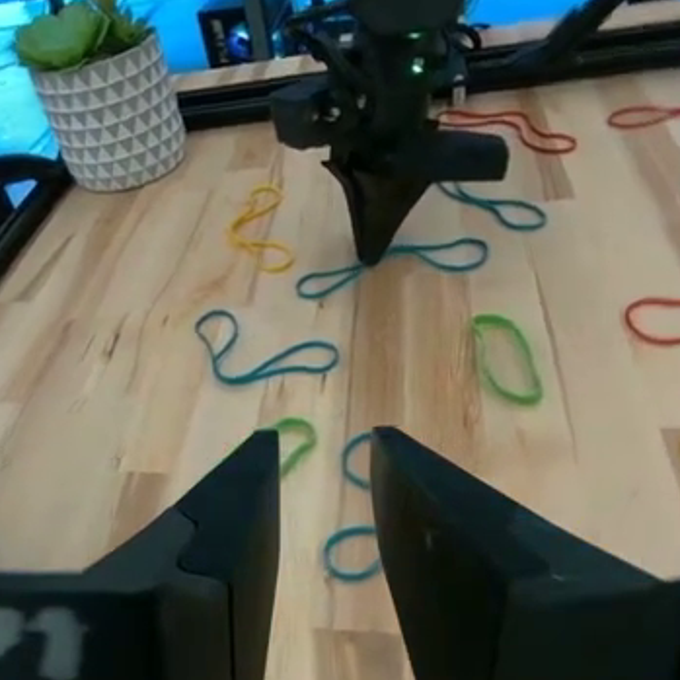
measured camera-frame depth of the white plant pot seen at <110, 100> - 59.5 cm
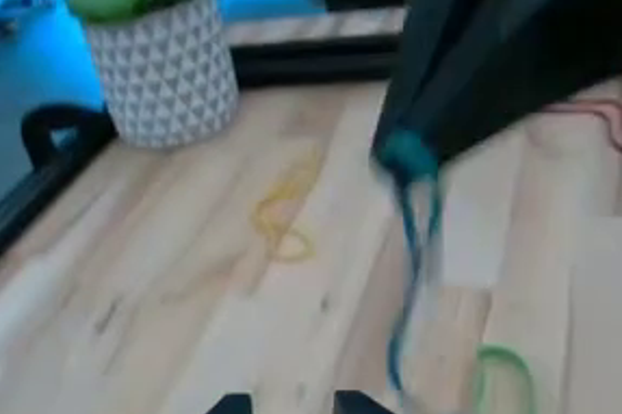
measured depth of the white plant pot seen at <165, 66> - 64.0 cm
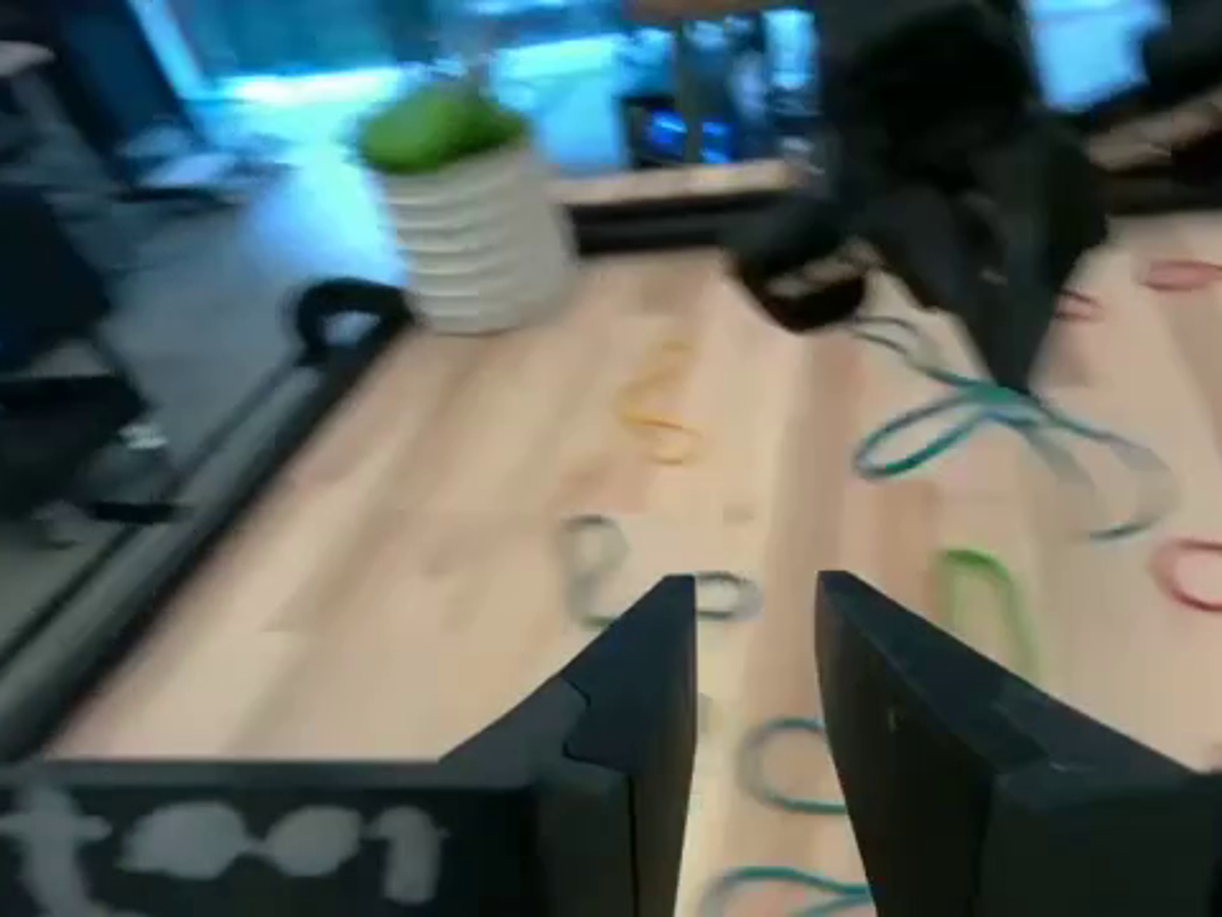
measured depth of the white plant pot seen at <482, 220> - 58.6 cm
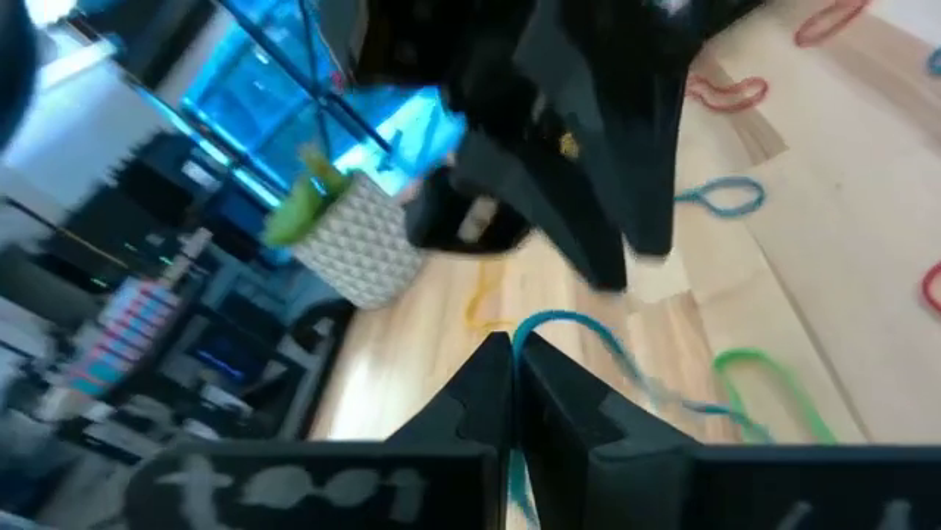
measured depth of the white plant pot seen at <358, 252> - 54.3 cm
